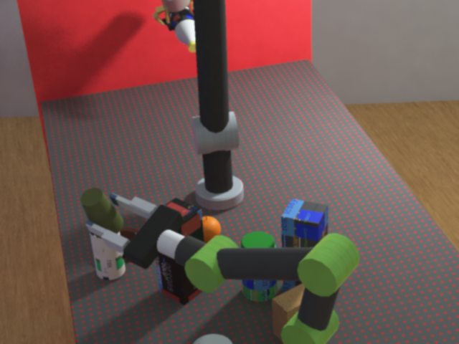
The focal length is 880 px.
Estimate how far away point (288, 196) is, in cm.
214.4
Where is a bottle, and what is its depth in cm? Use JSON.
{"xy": [183, 26], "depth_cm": 236.7}
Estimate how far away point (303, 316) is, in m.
1.49
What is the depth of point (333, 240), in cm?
142.6
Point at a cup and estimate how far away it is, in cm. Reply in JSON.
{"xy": [101, 211], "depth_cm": 169.8}
